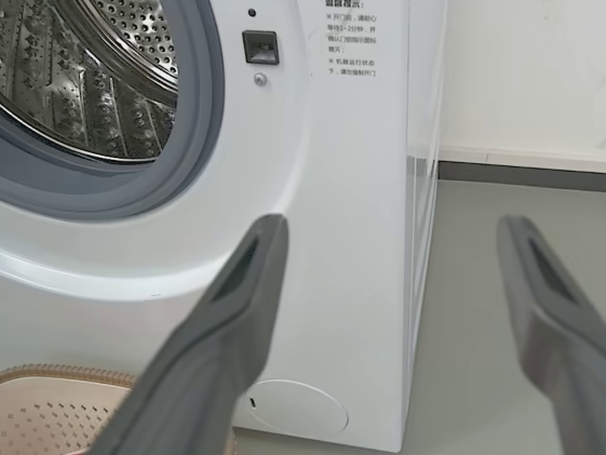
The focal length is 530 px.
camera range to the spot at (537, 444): 0.597m
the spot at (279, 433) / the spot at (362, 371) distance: 0.177m
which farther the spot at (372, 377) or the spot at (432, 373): the spot at (432, 373)
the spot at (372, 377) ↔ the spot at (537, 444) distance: 0.248m
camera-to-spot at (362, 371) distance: 0.509m
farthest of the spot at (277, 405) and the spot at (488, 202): the spot at (488, 202)
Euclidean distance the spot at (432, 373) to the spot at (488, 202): 0.405m
